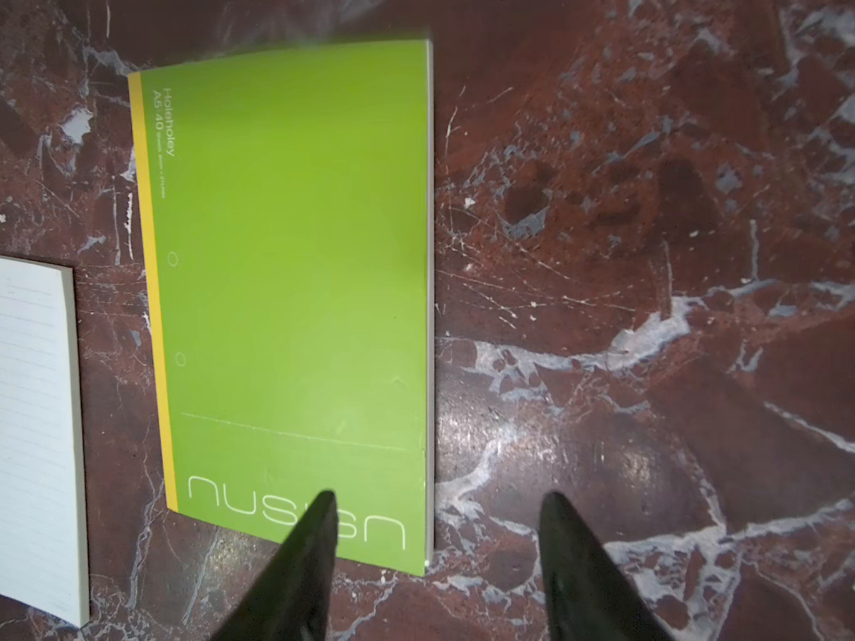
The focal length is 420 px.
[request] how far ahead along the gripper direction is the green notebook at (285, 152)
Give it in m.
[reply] approximately 0.124 metres
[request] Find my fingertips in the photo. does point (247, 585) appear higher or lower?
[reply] lower
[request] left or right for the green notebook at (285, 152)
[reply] left
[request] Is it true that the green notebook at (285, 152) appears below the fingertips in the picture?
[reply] no
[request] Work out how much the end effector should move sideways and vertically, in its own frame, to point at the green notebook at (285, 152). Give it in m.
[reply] left by 0.069 metres, then up by 0.047 metres
